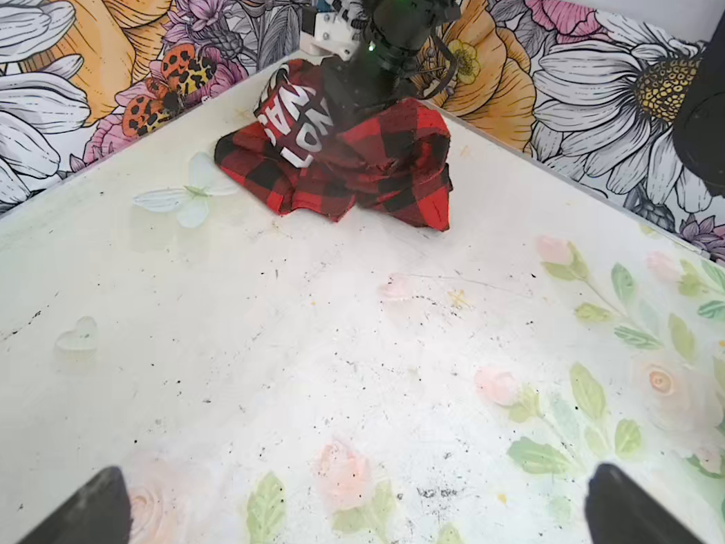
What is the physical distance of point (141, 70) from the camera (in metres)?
0.547

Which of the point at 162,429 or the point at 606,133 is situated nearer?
the point at 162,429

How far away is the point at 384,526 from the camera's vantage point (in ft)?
1.205

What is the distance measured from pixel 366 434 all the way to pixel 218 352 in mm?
148

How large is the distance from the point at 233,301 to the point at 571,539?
34.2 cm

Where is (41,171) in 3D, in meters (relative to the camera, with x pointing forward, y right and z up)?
(0.516, -0.361, 0.107)

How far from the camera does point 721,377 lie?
1.550 ft

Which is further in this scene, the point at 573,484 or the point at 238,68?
the point at 238,68

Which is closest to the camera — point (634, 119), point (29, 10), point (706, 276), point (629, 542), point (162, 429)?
point (629, 542)

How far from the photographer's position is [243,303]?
458 mm

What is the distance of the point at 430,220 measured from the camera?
0.511 meters

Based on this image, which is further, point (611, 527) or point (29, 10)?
point (29, 10)

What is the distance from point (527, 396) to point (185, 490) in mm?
298

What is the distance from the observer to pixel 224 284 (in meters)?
0.467

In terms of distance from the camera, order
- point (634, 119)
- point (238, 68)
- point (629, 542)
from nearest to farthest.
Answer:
point (629, 542) < point (634, 119) < point (238, 68)

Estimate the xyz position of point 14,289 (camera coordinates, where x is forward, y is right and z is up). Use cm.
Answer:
(43.8, -32.5, -1.4)

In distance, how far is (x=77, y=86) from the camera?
0.496 metres

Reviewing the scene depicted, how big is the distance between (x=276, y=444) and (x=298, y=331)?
97 mm

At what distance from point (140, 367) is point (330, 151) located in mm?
262

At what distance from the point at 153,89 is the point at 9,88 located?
16.3 centimetres

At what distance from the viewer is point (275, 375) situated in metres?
0.421

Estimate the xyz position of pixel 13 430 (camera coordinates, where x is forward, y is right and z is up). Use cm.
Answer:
(37.3, -27.2, -11.4)

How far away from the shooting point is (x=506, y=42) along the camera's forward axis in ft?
2.058
